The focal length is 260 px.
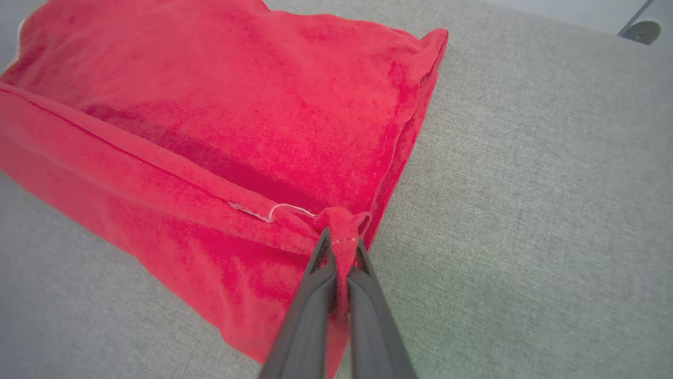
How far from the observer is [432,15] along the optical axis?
22.5 centimetres

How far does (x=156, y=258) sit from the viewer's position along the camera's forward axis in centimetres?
16.2

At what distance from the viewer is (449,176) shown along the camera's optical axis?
16.4 cm

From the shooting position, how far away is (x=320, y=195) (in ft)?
0.537

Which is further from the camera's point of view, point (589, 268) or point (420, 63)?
point (420, 63)

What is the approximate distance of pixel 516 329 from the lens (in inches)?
5.33

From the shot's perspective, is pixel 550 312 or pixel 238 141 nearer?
pixel 550 312

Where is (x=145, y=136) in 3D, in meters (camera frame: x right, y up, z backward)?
(-0.137, 0.037, -0.185)

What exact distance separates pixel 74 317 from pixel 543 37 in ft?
1.342

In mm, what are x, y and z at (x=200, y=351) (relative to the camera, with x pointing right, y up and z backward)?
(-79, -94, -148)

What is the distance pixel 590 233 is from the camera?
0.484ft

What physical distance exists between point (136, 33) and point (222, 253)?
21.7cm

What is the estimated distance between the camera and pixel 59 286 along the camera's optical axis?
0.172m

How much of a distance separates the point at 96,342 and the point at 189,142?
14.2 centimetres

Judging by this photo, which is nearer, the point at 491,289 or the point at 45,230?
the point at 491,289

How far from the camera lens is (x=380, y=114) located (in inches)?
7.06

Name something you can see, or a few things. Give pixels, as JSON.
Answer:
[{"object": "loose white thread", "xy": [283, 204]}]

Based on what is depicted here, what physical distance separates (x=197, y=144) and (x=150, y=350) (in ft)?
0.435
